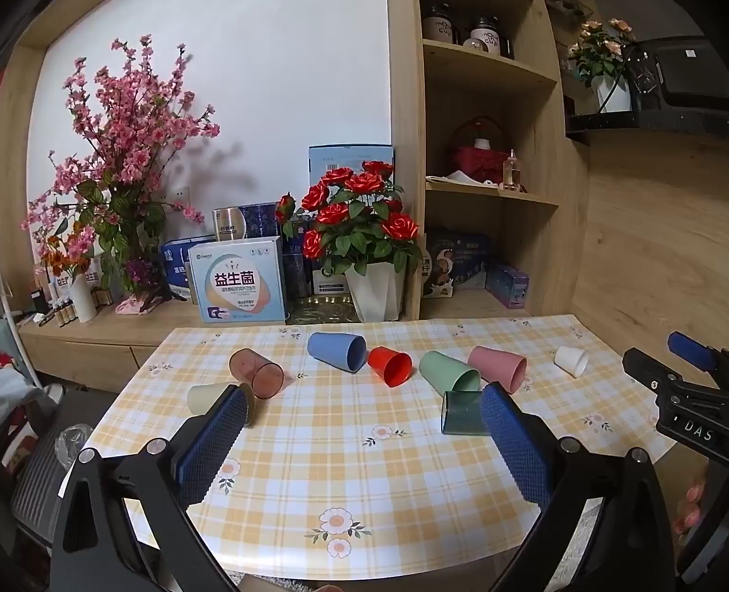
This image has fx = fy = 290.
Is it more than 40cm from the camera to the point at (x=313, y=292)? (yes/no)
Yes.
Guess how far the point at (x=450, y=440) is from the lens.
38.5cm.
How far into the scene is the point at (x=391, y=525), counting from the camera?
26.0cm.
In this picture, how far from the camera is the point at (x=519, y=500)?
26.8cm.
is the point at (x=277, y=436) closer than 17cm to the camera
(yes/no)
No.
